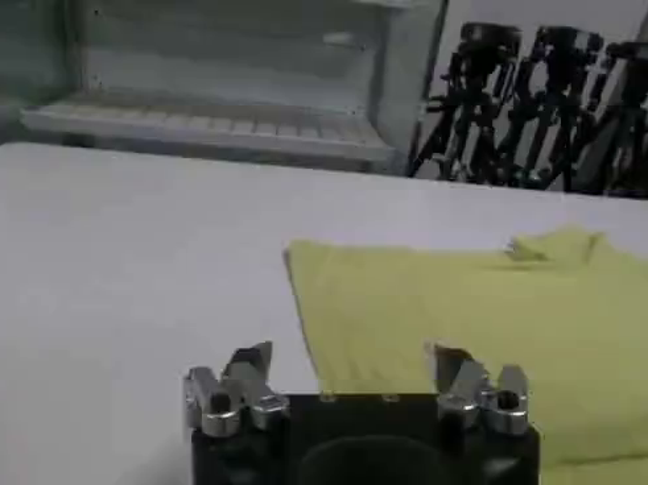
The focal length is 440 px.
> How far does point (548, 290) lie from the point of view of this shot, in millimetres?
441 mm
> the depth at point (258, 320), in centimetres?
34.0 cm
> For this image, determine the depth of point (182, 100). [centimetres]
130.1 cm
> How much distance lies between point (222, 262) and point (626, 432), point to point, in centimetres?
33.9 cm
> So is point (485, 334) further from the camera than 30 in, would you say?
no
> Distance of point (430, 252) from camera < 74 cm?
yes
